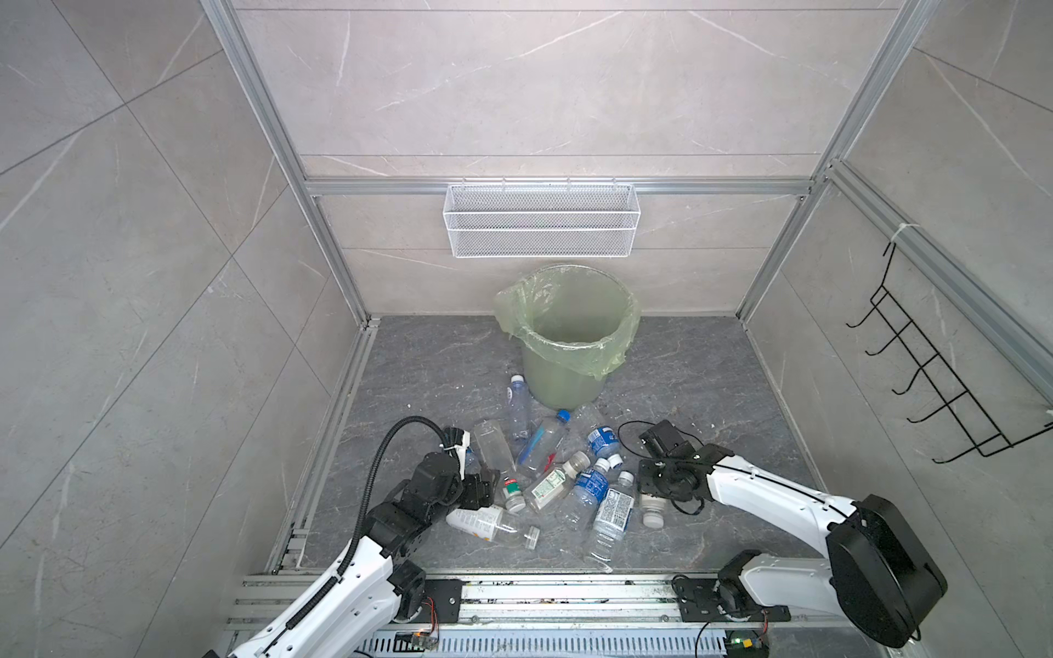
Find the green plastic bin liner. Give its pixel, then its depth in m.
(572, 312), 1.015 m
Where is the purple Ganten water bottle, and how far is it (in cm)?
(519, 398), 102.8 cm
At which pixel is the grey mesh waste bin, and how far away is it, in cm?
(560, 385), 97.1 cm
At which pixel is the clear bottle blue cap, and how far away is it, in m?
(545, 436), 0.957 m
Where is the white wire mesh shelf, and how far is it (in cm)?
(538, 226), 95.3 cm
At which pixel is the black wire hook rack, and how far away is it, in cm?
(901, 327), 73.9 cm
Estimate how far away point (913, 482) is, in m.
0.727
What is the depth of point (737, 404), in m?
1.031
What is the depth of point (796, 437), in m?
1.030
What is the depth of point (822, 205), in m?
0.946
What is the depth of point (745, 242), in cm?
107.1
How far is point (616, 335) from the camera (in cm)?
80.3
